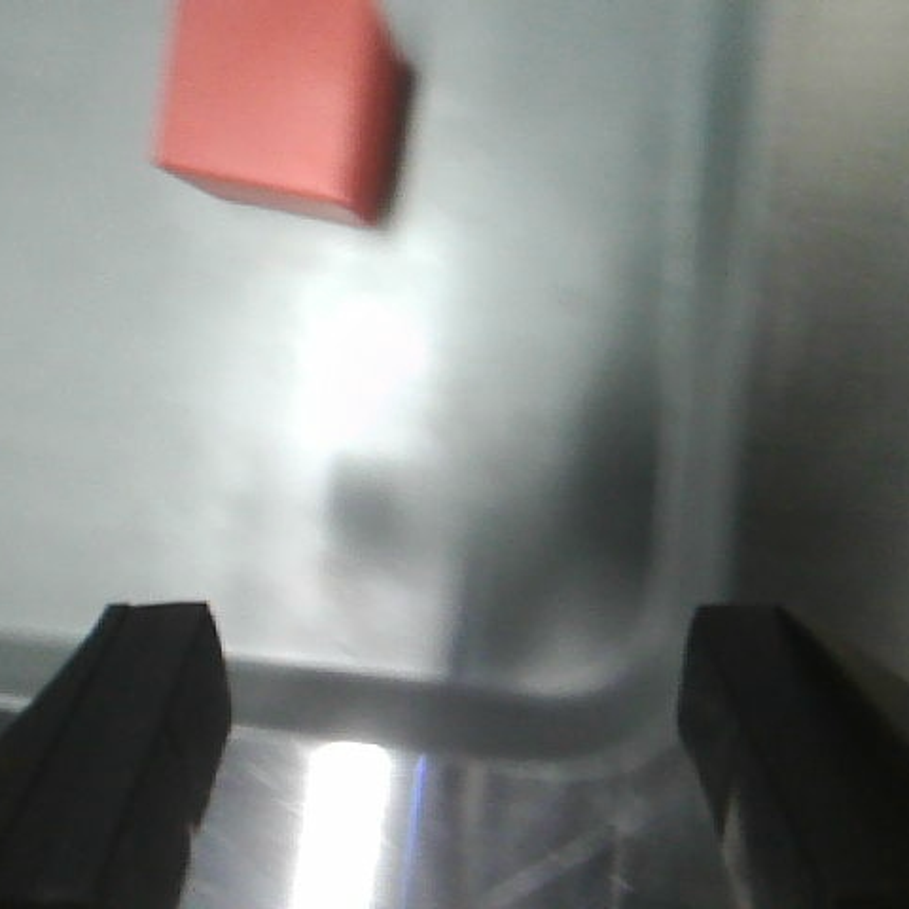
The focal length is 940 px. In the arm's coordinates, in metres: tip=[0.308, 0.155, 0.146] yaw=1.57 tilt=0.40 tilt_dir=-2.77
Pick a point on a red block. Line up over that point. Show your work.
Red block: at (283, 89)
Where the gripper would land: (490, 562)
Error right in the picture ≈ -0.035 m
Error up in the picture ≈ 0.089 m
Picture right, in the arm's axes = (cos(yaw), sin(yaw)) = (cos(1.57), sin(1.57)) = (0.001, 1.000)
Picture up, in the arm's axes = (-sin(yaw), cos(yaw)) = (-1.000, 0.001)
Move = error right × picture right + error up × picture up = -0.035 × (0.001, 1.000) + 0.089 × (-1.000, 0.001) = (-0.089, -0.035) m
New position = tip + move = (0.308, 0.155) + (-0.089, -0.035) = (0.219, 0.120) m
Distance to move = √((-0.089)² + (-0.035)²) = 0.096 m
Already lined up (within 0.02 m)? 0.096 ≥ 0.02, so no
